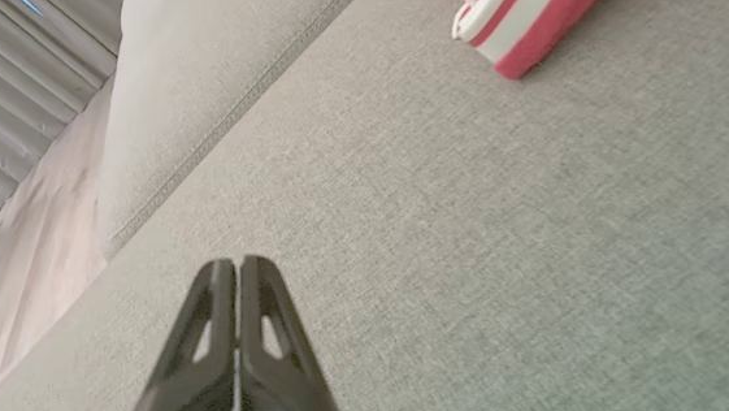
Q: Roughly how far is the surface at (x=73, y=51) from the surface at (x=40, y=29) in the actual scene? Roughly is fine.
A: Close to 21 centimeters.
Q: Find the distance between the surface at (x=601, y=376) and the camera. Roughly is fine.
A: Somewhere near 17 centimeters.
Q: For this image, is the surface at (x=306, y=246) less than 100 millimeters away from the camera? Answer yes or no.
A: No.
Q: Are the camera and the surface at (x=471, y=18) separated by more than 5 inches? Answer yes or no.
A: Yes.
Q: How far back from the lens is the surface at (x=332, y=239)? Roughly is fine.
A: It's about 26 centimeters away.
